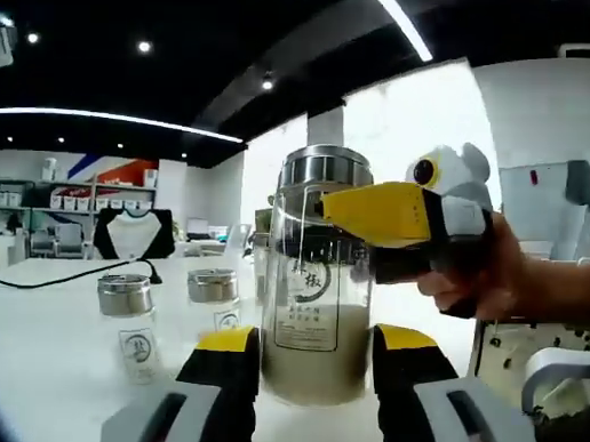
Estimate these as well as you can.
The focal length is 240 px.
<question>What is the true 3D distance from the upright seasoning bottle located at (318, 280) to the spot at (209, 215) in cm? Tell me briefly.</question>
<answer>It comes to 568.1 centimeters.</answer>
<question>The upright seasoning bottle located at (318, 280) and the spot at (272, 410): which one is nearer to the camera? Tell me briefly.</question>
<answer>Pretty sure it's the upright seasoning bottle located at (318, 280).</answer>
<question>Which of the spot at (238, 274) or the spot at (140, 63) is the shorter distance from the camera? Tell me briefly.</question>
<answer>That's the spot at (238, 274).</answer>
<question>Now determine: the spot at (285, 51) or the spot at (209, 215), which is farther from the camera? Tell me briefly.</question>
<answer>The spot at (209, 215) is deeper.</answer>
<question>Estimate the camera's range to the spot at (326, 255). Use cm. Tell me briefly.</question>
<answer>Estimated at 9.6 centimeters.</answer>
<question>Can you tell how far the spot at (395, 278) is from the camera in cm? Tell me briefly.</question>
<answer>It's about 15.6 centimeters away.</answer>
